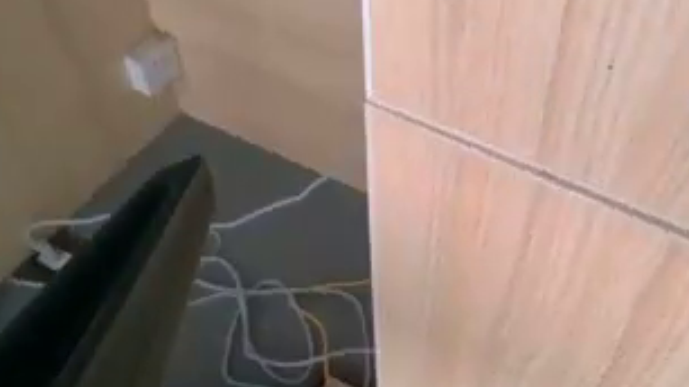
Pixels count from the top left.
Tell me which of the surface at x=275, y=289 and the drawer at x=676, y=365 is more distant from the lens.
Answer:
The surface at x=275, y=289
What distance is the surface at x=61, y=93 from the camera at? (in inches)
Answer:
50.1 in
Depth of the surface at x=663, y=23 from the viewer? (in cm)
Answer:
24.5 cm
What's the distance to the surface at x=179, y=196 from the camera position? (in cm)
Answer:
11.2 cm
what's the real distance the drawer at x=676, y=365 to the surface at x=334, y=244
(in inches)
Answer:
33.2 in
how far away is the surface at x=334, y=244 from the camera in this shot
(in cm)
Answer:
121.3 cm
